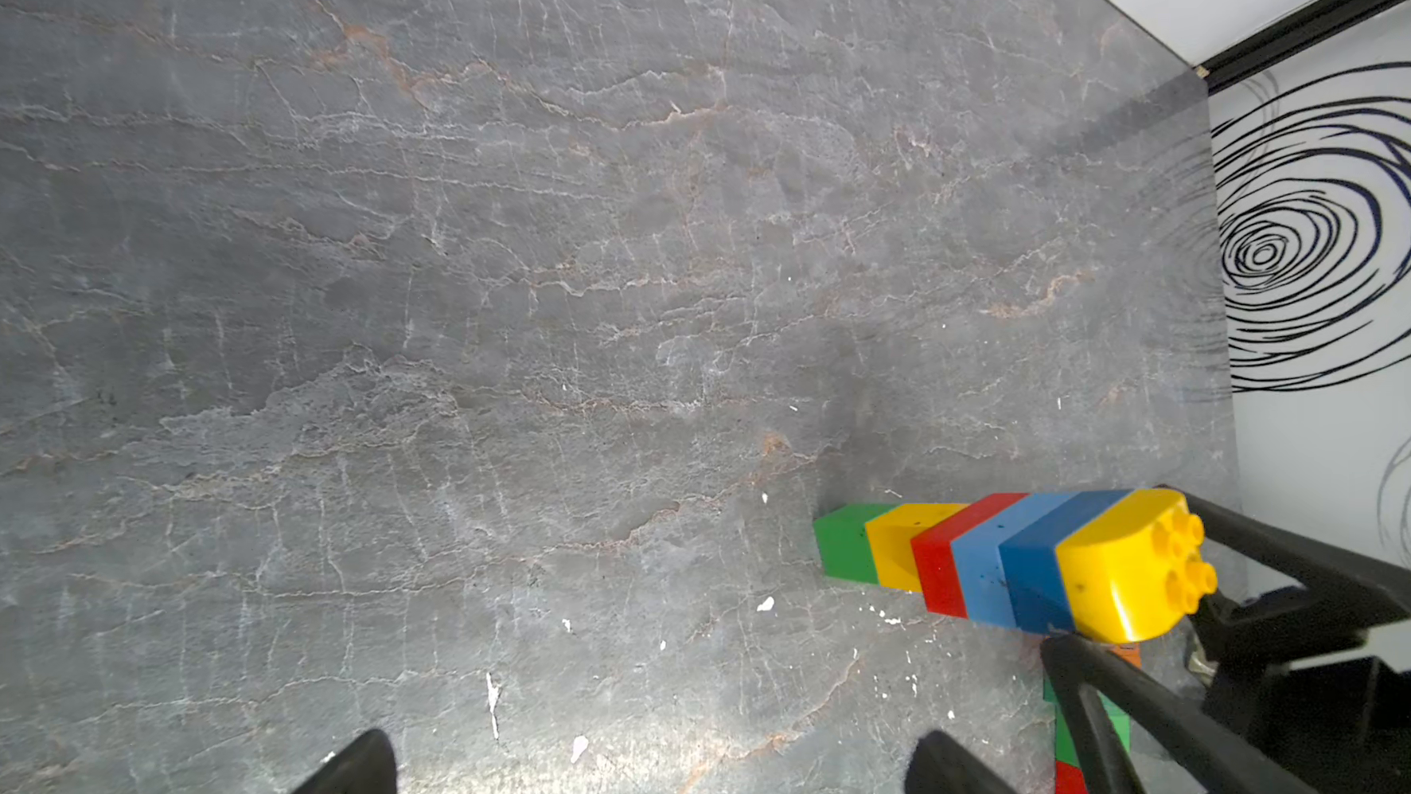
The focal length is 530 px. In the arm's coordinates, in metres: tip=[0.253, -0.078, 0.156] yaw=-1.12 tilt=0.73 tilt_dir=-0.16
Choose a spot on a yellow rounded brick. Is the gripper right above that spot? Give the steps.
Yellow rounded brick: at (1136, 574)
Going straight down, the gripper lands at: (497, 610)
Gap right in the picture ≈ 0.172 m
Gap up in the picture ≈ 0.020 m
Picture right, in the arm's axes = (cos(yaw), sin(yaw)) = (cos(-1.12), sin(-1.12)) = (0.436, -0.900)
Picture up, in the arm's axes = (-sin(yaw), cos(yaw)) = (0.900, 0.436)
Move = gap right * picture right + gap up * picture up = 0.172 * (0.436, -0.900) + 0.020 * (0.900, 0.436) = (0.093, -0.146) m
New position = tip + move = (0.253, -0.078) + (0.093, -0.146) = (0.346, -0.224) m
Distance to move = sqrt(0.093^2 + (-0.146)^2) = 0.173 m
Lined up (within 0.02 m)? 0.173 >= 0.02, so no
